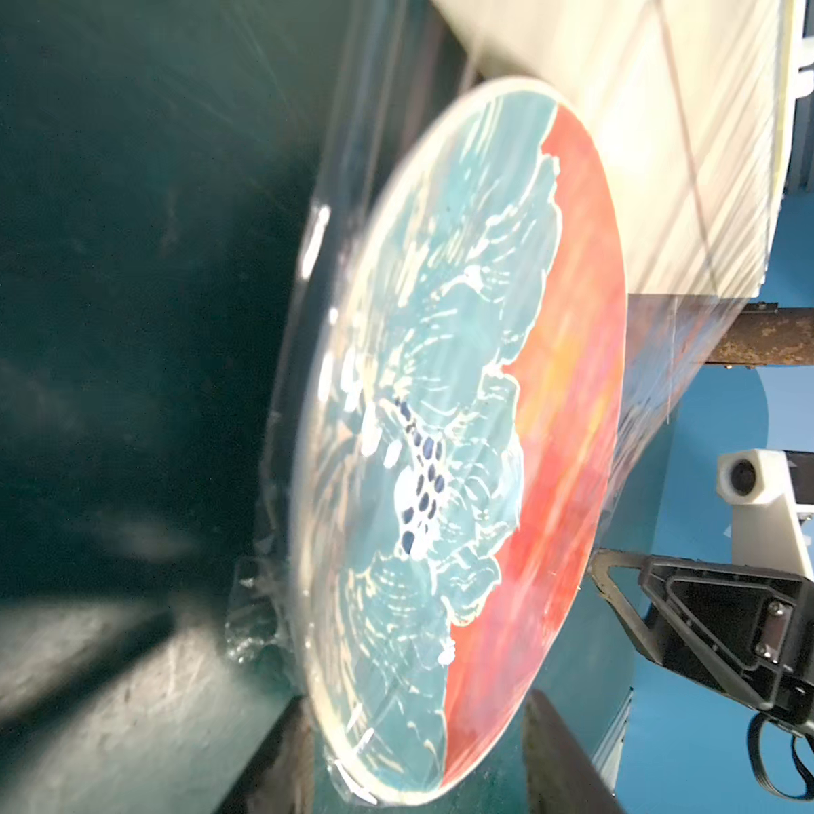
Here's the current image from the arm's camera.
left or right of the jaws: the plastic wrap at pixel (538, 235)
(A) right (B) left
(A)
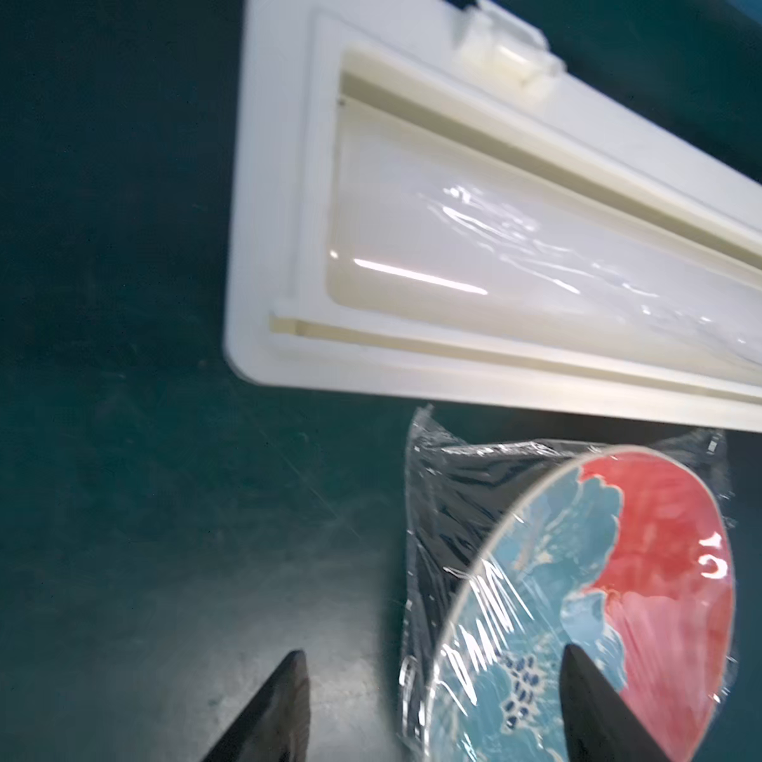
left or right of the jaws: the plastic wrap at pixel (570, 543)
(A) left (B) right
(B)
